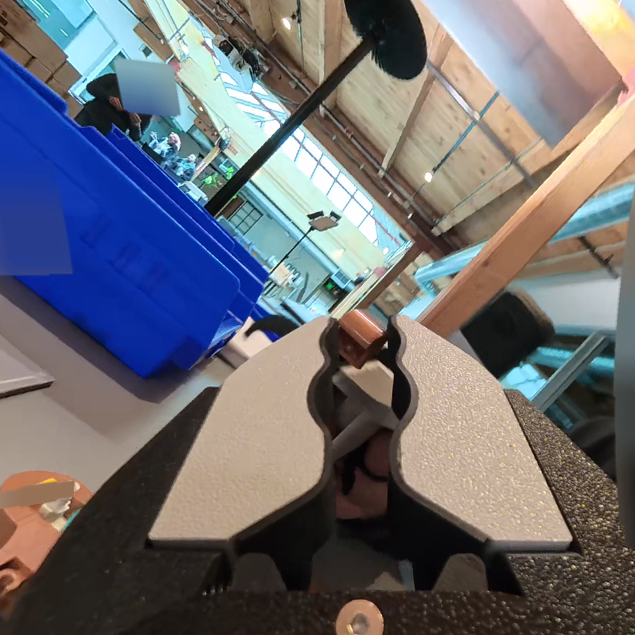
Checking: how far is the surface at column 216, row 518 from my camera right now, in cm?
6.5cm
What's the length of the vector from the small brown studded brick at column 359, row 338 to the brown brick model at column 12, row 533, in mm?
121mm
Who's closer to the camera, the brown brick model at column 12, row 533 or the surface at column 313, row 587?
the brown brick model at column 12, row 533
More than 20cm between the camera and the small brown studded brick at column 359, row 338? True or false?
false
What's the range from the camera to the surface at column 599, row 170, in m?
1.803m
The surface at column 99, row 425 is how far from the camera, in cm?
22.8cm
